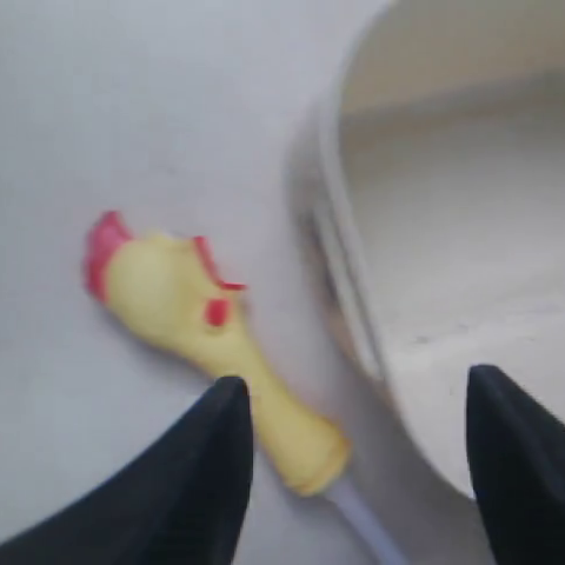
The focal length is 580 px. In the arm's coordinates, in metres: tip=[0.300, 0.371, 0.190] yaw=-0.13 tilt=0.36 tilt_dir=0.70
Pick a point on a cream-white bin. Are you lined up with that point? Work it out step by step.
Cream-white bin: pixel (497, 225)
Going straight down, the gripper lands at: (254, 281)
Error right in the picture ≈ 0.152 m
Error up in the picture ≈ 0.034 m
Picture right, in the arm's axes = (cos(yaw), sin(yaw)) = (cos(-0.13), sin(-0.13)) = (0.992, -0.130)
Picture up, in the arm's axes = (-sin(yaw), cos(yaw)) = (0.130, 0.992)
Move = error right × picture right + error up × picture up = 0.152 × (0.992, -0.130) + 0.034 × (0.130, 0.992) = (0.155, 0.014) m
Goal = tip + move = (0.300, 0.371) + (0.155, 0.014) = (0.455, 0.385) m
Distance to move = √(0.155² + 0.014²) = 0.156 m
Lined up (within 0.02 m)? 0.156 ≥ 0.02, so no
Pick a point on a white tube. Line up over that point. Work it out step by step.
White tube: pixel (356, 511)
Going straight down, the gripper lands at: (254, 281)
Error right in the picture ≈ 0.063 m
Error up in the picture ≈ -0.141 m
Picture right, in the arm's axes = (cos(yaw), sin(yaw)) = (cos(-0.13), sin(-0.13)) = (0.992, -0.130)
Picture up, in the arm's axes = (-sin(yaw), cos(yaw)) = (0.130, 0.992)
Move = error right × picture right + error up × picture up = 0.063 × (0.992, -0.130) + (-0.141) × (0.130, 0.992) = (0.044, -0.148) m
Goal = tip + move = (0.300, 0.371) + (0.044, -0.148) = (0.344, 0.223) m
Distance to move = √(0.044² + (-0.148)²) = 0.154 m
Lined up before moving (within 0.02 m)? 0.154 ≥ 0.02, so no
